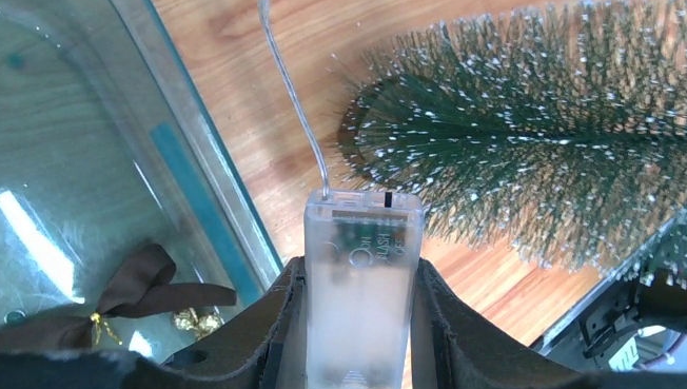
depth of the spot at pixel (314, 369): 0.14 metres
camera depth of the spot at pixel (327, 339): 0.14 metres
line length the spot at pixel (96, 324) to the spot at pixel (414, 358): 0.21 metres
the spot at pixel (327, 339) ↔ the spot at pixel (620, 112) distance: 0.13 metres
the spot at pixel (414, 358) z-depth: 0.13 metres
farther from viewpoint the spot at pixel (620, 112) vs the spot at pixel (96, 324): the spot at pixel (96, 324)
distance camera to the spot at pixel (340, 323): 0.14 metres
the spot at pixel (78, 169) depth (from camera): 0.26 metres
